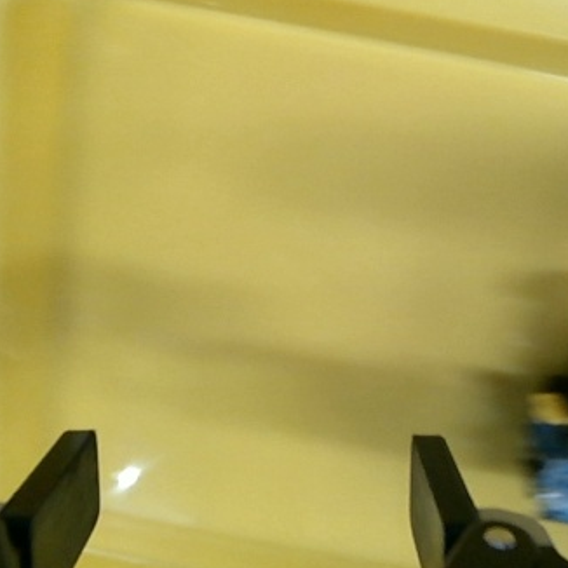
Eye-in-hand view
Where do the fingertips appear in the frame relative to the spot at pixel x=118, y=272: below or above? In the frame, the fingertips are below the spot at pixel x=118, y=272.
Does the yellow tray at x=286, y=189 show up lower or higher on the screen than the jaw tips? The yellow tray at x=286, y=189 is higher in the photo.
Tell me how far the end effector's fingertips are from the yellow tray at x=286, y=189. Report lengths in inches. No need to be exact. Distance is 4 inches.
